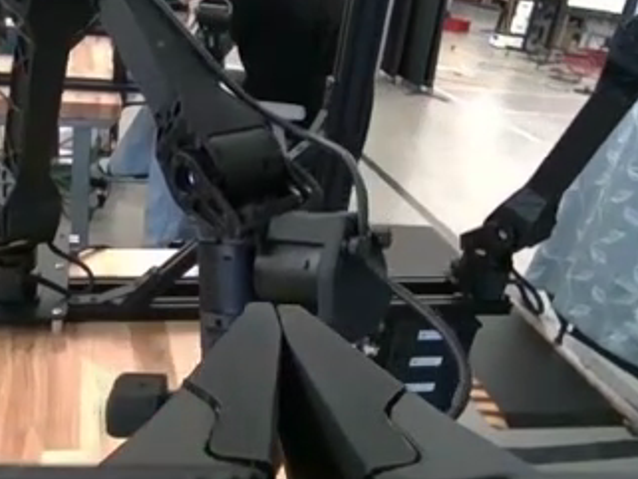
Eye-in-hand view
Operator: Length of the straight line joining the point at <545, 273> and the point at <609, 311>? [centimeters] Leave out the unit.
Robot: 27.0
Operator: Which is at less depth: the point at <521, 209> or the point at <503, 338>?
Robot: point at <521, 209>
Operator: Pick the farther one: the point at <609, 311> or the point at <372, 386>.
Robot: point at <609, 311>
Operator: Which has the lower depth value, the point at <545, 273> or the point at <553, 169>?
Robot: point at <553, 169>
Operator: what is distance of the point at <293, 472> to the camera
[centimeters] Leave out the unit.
Robot: 8.9
